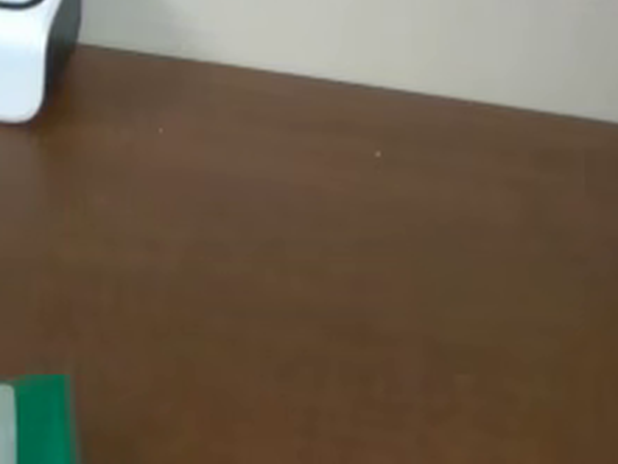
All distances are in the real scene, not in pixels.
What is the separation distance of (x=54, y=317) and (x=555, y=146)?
341 millimetres

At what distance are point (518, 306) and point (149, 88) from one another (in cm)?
28.0

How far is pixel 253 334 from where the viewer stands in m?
0.40

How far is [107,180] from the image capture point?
0.48 meters

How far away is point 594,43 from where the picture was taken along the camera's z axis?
1.968 feet

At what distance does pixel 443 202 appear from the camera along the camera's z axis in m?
0.51

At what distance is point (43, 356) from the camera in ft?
1.19

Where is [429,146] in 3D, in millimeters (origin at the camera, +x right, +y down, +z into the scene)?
(71, -53, 564)

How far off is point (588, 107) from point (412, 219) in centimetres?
20.1

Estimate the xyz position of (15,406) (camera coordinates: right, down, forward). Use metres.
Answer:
(-0.097, 0.058, 0.296)

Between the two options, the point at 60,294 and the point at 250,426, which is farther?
the point at 60,294

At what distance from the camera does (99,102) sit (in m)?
0.56

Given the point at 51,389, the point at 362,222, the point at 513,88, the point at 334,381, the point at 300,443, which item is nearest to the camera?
the point at 51,389

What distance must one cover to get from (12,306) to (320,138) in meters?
0.24

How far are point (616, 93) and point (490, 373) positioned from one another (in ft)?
0.97

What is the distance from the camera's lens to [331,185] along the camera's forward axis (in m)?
0.51

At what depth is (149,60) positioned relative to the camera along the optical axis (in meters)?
0.63

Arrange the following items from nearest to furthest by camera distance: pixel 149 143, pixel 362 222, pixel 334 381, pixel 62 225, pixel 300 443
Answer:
pixel 300 443 → pixel 334 381 → pixel 62 225 → pixel 362 222 → pixel 149 143

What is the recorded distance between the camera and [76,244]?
43.0cm

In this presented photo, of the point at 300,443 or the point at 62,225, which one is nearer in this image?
the point at 300,443

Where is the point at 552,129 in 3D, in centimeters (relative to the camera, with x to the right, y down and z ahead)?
(15.4, -6.7, 60.4)

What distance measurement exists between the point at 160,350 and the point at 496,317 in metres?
0.15

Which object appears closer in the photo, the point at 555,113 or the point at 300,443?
the point at 300,443
